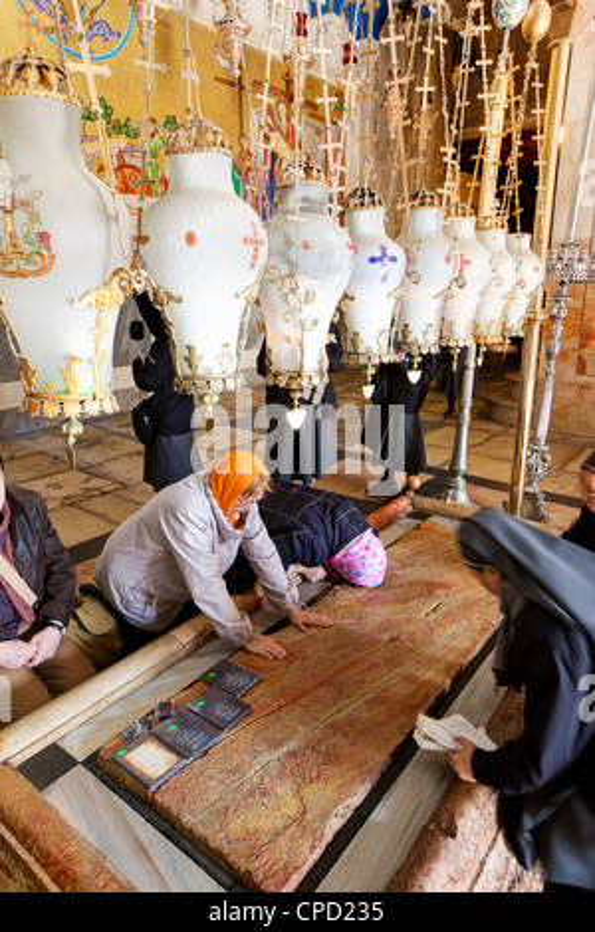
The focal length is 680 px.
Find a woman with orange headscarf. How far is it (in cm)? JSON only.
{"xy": [199, 558], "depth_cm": 281.5}
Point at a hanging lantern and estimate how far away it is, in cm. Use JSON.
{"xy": [205, 258], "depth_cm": 156.1}
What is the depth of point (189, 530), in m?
2.793
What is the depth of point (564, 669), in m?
1.848
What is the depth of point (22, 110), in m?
1.418
